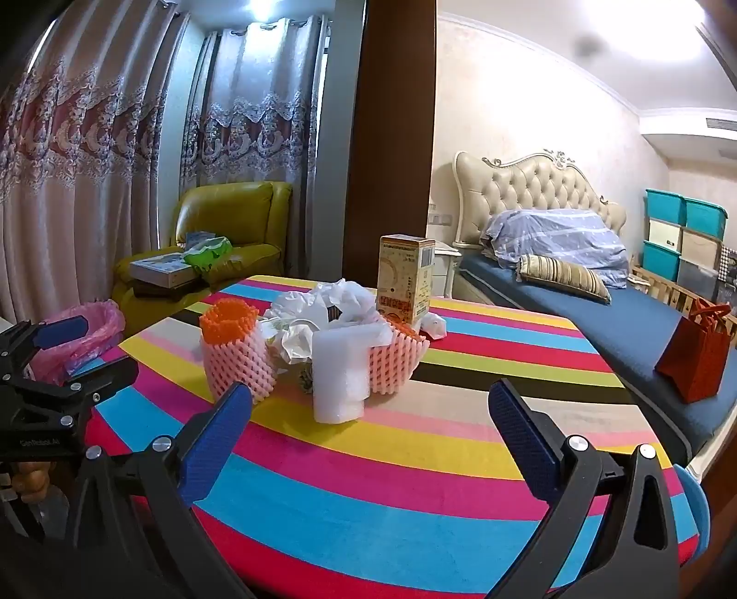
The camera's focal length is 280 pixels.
Estimate depth: the spot at (556, 341). No need to be exact. 0.4 m
Which is at a greater distance from the camera, the spot at (274, 221) or the spot at (500, 525)? the spot at (274, 221)
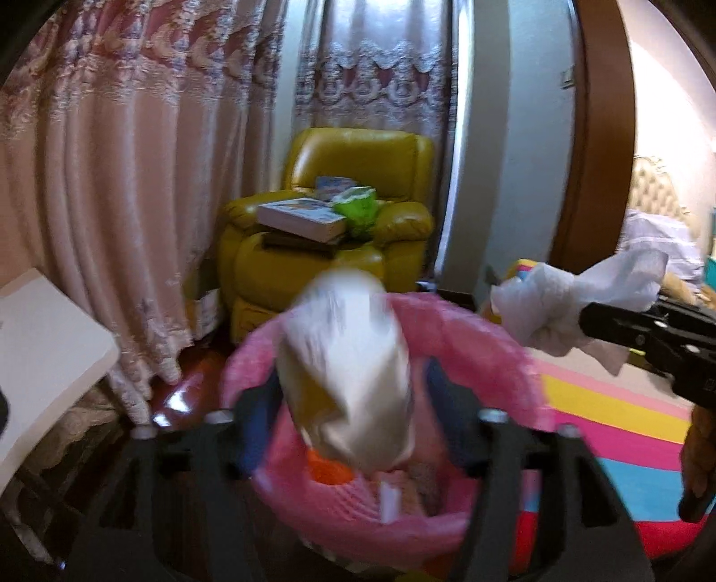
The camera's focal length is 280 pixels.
Estimate depth: the spot at (381, 209). No need to be exact. 1.2 m
Which is at a greater distance from the camera, the spot at (508, 208) or the spot at (275, 172)? the spot at (275, 172)
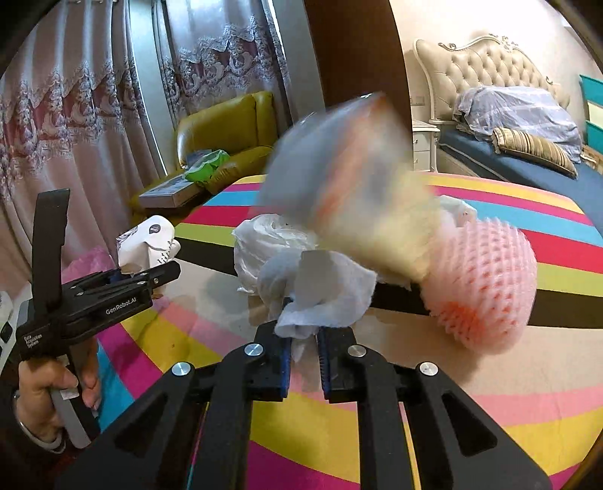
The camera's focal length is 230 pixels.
Estimate depth: the spot at (143, 133). No need to be exact. 1.2 m
Which is at a greater distance from the camera, the spot at (226, 366) or the spot at (182, 170)? the spot at (182, 170)
